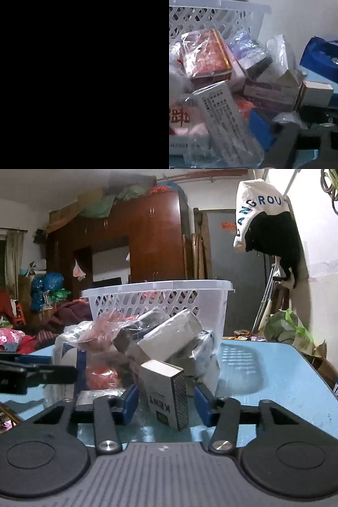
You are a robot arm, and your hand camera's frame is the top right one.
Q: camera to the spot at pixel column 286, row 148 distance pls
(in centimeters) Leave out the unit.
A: 8.2
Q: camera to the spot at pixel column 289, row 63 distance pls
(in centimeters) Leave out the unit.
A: 23.0
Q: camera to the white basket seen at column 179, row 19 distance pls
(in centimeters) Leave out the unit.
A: 25.2
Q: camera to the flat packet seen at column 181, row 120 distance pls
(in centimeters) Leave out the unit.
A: 15.6
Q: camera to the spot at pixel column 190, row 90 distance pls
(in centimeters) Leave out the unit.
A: 17.8
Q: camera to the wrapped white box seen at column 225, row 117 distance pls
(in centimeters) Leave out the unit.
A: 15.0
